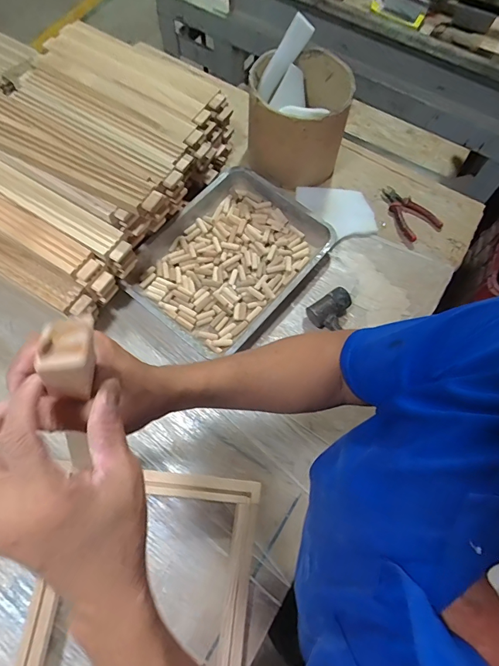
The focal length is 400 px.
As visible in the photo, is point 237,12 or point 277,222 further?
point 237,12

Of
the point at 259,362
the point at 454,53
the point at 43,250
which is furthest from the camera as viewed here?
the point at 454,53

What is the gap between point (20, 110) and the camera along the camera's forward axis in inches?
30.54

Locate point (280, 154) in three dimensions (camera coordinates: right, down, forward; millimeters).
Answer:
(67, -382, 866)

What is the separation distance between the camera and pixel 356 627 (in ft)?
0.915

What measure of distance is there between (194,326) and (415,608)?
62.9 cm

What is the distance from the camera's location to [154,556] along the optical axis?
65.2 centimetres

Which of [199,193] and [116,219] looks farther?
[199,193]

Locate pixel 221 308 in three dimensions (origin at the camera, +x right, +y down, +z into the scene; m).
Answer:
(-0.056, -0.050, 0.807)

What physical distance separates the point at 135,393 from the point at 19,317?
0.600 metres

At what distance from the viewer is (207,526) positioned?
0.676 m

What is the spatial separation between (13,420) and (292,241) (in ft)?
2.358

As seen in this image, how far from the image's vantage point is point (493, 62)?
102.7 centimetres

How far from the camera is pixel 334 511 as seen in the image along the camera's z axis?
15.46 inches

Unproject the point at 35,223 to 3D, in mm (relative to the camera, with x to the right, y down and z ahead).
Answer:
(-375, -192, 708)

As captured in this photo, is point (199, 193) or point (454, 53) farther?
point (454, 53)

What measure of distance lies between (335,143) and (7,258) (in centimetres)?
67.5

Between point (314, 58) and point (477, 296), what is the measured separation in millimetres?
915

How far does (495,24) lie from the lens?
3.454 ft

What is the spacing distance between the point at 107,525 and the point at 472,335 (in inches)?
11.00

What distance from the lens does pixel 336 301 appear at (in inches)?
31.05

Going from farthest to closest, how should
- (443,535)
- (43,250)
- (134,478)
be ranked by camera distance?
(43,250), (134,478), (443,535)

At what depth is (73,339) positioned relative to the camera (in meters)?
0.227
